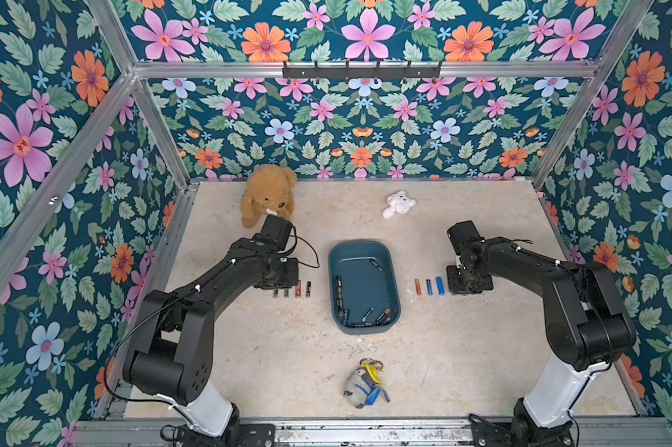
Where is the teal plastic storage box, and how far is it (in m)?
(365, 288), 0.975 m
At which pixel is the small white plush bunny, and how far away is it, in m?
(398, 202), 1.131 m
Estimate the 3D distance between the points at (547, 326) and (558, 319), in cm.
3.1
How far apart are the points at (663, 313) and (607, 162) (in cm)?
38.0
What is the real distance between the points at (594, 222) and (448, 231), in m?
0.460
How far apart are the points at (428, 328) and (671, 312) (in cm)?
50.4
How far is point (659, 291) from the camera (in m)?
0.806
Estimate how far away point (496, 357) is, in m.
0.871
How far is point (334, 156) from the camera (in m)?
1.198
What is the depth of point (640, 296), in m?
0.855
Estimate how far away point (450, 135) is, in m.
1.137
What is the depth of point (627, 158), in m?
0.886
